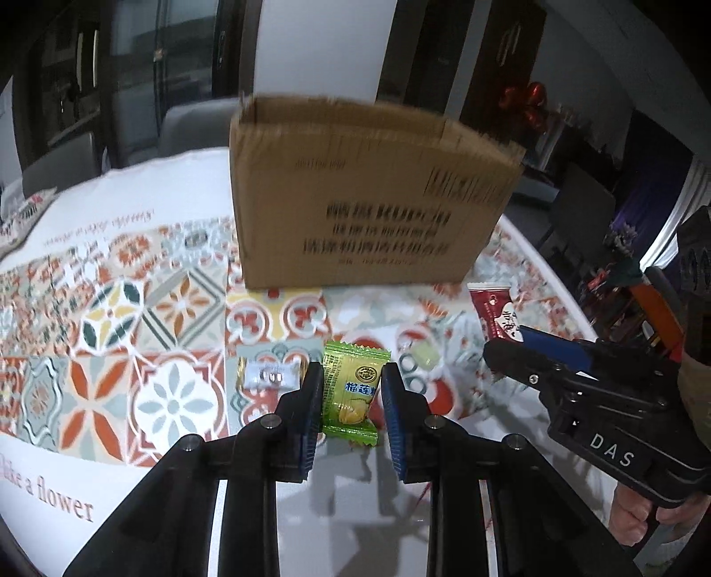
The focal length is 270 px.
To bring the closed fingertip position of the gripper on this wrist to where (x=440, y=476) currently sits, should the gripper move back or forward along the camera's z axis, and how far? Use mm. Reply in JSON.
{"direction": "back", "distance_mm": 72}

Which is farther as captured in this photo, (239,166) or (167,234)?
(167,234)

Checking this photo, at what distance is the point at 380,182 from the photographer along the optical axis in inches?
6.88

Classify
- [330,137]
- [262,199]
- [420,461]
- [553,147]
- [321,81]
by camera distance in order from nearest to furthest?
[420,461]
[330,137]
[262,199]
[321,81]
[553,147]

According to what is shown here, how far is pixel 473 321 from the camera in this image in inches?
10.30

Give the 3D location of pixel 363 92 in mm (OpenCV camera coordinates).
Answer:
(53, -1009, 1037)

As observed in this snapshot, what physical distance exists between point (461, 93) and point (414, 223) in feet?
8.376

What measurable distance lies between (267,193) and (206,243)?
6.19 inches

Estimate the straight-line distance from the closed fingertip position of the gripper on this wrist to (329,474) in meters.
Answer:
0.085

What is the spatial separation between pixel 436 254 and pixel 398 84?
11.650ft

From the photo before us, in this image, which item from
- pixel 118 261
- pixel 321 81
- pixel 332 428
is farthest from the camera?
pixel 321 81

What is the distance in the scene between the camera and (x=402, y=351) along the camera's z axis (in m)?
0.227

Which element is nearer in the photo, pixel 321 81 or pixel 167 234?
pixel 167 234

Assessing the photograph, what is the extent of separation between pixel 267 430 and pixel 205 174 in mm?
468

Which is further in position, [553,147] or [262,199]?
[553,147]

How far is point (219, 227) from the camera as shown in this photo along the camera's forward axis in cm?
29.7

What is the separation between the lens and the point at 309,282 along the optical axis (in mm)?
244

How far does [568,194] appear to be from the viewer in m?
1.017

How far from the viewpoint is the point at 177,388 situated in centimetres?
17.1

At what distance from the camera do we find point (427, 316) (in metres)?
0.257

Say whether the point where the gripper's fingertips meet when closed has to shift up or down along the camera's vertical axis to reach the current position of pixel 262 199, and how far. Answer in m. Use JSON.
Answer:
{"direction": "up", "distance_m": 0.103}

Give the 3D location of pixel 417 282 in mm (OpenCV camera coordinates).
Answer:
(68, -20, 279)

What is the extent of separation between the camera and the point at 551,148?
2.080 meters

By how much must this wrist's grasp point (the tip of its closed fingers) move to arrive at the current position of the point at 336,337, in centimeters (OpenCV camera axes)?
(-1.3, -0.5, 9.5)

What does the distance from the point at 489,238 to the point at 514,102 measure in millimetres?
2568

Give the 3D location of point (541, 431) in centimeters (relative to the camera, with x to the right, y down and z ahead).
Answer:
(17.7, 12.1, 18.9)

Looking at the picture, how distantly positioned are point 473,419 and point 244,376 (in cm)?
18.5
